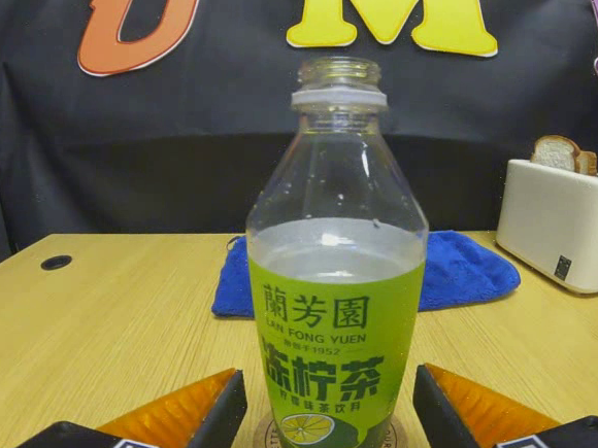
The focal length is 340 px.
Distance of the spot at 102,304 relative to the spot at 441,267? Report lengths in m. 0.364 m
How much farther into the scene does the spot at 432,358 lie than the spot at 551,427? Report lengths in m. 0.145 m
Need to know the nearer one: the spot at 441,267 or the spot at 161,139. The spot at 441,267
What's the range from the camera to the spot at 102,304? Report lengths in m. 0.294 m
